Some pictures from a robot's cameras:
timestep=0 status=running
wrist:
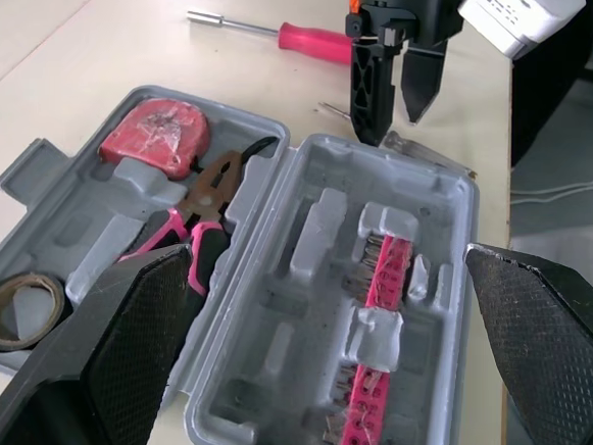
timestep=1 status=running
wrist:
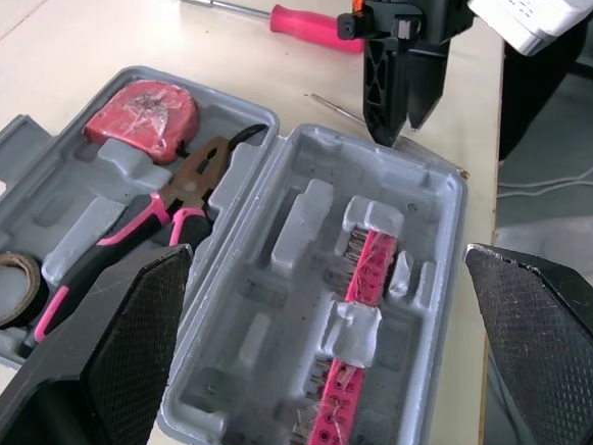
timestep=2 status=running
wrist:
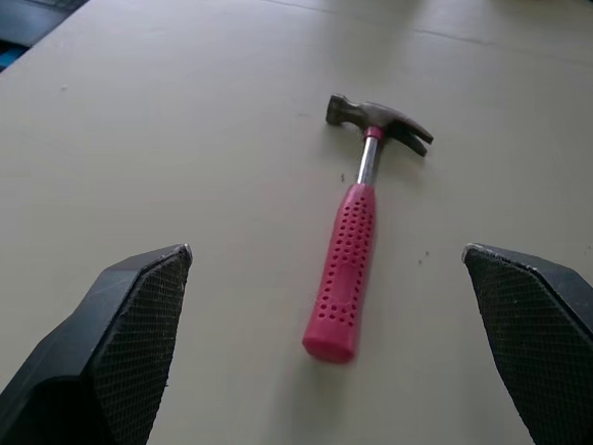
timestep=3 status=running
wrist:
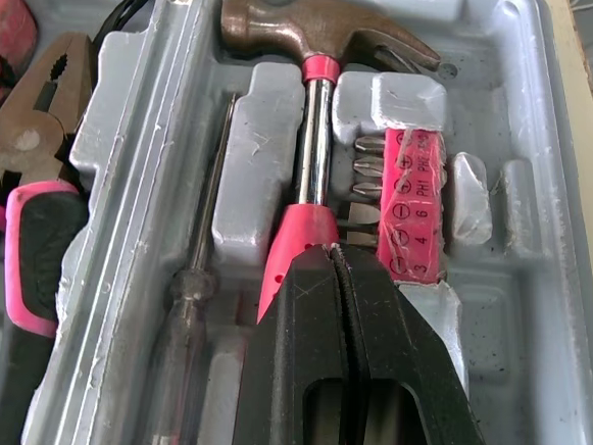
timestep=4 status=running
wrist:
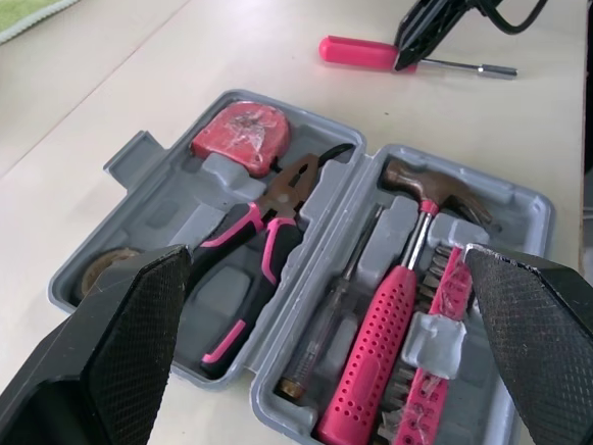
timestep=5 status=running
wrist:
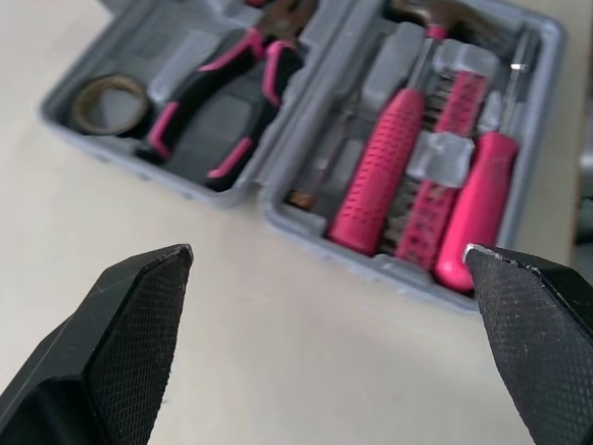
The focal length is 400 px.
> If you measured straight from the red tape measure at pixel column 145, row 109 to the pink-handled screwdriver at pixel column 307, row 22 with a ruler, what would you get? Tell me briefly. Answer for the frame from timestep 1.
roughly 0.166 metres
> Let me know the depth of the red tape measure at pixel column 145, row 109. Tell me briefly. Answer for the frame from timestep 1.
Around 0.260 metres.
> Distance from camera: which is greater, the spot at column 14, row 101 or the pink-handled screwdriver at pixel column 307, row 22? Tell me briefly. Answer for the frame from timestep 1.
the pink-handled screwdriver at pixel column 307, row 22
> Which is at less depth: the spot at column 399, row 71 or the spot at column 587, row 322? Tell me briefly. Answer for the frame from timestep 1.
Going with the spot at column 587, row 322.
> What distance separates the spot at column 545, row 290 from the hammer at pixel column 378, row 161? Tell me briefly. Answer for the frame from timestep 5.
Just about 0.144 metres.
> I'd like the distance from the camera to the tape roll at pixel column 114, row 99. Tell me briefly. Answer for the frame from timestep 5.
Somewhere near 0.225 metres.
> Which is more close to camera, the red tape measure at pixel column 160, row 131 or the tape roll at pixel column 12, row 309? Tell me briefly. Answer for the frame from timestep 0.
The nearer one is the tape roll.
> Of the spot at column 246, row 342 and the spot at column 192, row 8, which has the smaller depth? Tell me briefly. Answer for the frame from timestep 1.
The spot at column 246, row 342 sits closer.
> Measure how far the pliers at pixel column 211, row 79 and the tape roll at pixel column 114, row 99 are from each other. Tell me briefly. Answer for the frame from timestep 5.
About 0.056 metres apart.
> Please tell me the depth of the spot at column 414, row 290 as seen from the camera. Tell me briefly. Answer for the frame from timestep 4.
The depth is 0.229 metres.
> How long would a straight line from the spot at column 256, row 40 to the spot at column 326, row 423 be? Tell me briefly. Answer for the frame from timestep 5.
0.207 metres or so.
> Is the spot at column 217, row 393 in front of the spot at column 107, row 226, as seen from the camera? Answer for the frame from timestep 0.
Yes.
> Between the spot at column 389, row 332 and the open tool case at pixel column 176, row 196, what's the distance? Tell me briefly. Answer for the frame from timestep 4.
Around 0.163 metres.
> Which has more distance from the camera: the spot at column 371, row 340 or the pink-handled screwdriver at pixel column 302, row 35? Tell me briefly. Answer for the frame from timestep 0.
It would be the pink-handled screwdriver at pixel column 302, row 35.
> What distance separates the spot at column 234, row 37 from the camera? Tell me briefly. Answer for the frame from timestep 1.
0.348 metres or so.
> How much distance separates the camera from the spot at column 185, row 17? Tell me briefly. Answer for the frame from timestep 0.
Roughly 0.382 metres.
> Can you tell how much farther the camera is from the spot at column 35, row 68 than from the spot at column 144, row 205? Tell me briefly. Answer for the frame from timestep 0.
Estimated 0.081 metres.
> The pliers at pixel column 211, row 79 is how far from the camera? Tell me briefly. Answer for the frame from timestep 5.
Estimated at 0.226 metres.
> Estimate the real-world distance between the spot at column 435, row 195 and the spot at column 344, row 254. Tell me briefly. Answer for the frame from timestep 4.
0.075 metres
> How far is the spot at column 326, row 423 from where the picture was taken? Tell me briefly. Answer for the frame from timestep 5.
Somewhere near 0.178 metres.
